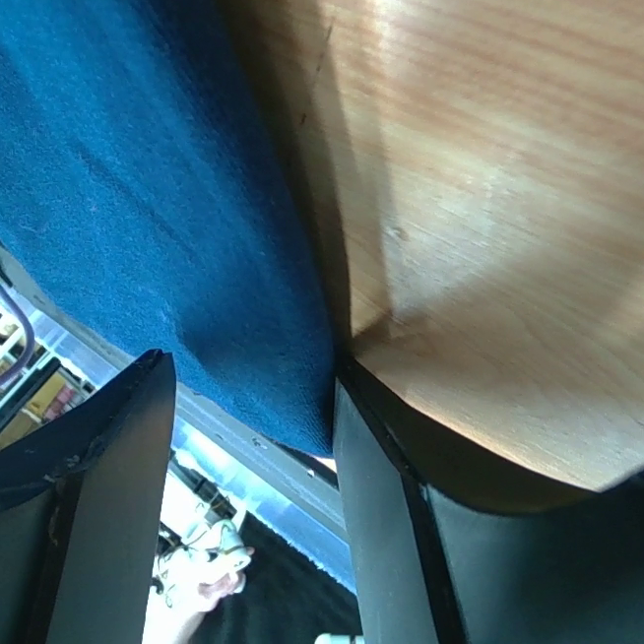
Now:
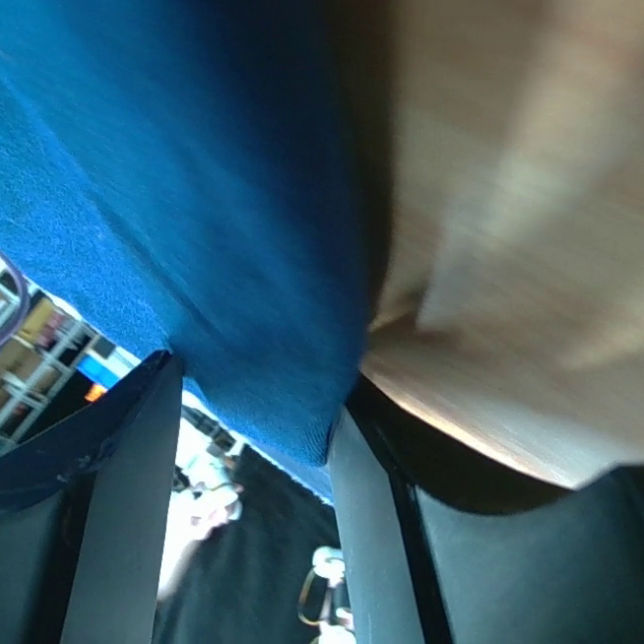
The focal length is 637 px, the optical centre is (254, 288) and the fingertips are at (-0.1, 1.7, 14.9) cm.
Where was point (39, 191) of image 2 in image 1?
[52, 189]
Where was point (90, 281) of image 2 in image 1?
[103, 294]
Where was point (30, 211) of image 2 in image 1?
[48, 218]
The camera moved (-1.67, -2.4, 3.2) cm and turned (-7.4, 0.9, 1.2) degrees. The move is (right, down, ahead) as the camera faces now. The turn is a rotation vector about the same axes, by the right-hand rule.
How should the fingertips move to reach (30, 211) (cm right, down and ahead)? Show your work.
In image 1: (48, 218)
Lens distortion: small
With the camera's turn undone = (48, 218) rotated by (7.4, -0.9, -1.2) degrees = (30, 137)
Disparity in y = 137 - 211 = -74 px
Pixels from centre = 137 - 288 = -151 px
Depth = (focal length * move down - pixels from centre * move ahead) / disparity = (637 * (-2.4) - (-151) * 3.2) / (-74) = (-1528.8 - (-483.2)) / (-74) = -1045.6 / (-74) = 14.1 cm
Right of the camera = (x - centre x) * depth / focal length = (30 - 254) * 14.1 / 637 = -5.0 cm
Down from the camera = (y - centre y) * depth / focal length = (211 - 288) * 14.1 / 637 = -1.7 cm
Offset = (right, down, depth) - fingertips = (-5.0, -1.7, 14.1) - (-0.1, 1.7, 14.9) = (-4.9, -3.4, -0.8) cm
Would closing now pinch that exact spot? no
